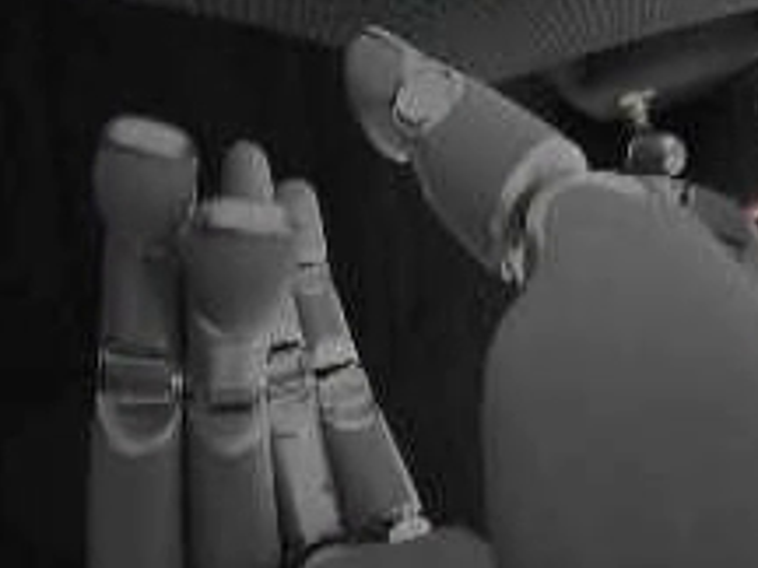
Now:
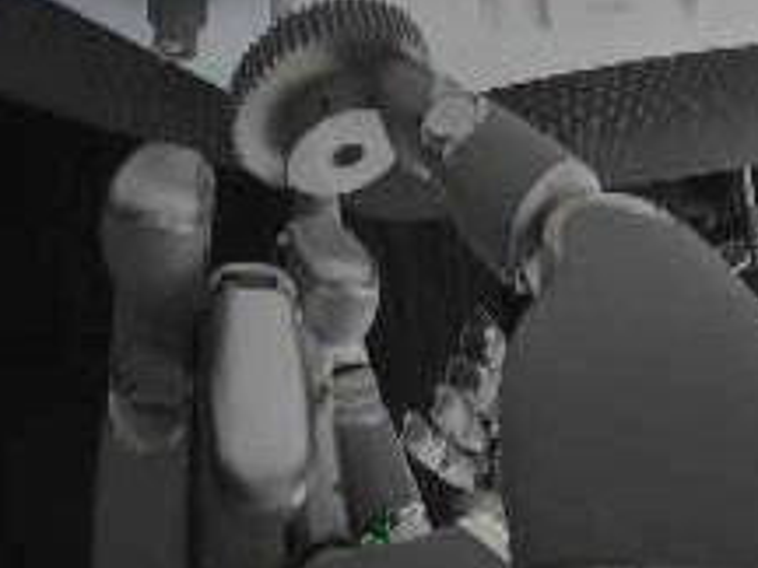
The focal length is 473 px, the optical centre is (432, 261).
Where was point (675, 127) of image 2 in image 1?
out of view
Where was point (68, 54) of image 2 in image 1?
out of view
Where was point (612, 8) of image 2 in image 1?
out of view
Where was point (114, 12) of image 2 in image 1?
out of view
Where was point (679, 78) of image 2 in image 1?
out of view
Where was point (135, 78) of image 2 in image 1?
out of view
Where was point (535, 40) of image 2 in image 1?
out of view
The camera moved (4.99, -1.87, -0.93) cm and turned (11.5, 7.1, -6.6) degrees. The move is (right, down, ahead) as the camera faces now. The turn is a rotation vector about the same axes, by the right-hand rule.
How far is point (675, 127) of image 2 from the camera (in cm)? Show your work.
Match in image 1: out of view, so can't triangulate
Depth by eye ≈ 37.2 cm
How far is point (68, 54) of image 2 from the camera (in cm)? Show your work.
Match in image 1: out of view, so can't triangulate
Depth by eye ≈ 16.4 cm
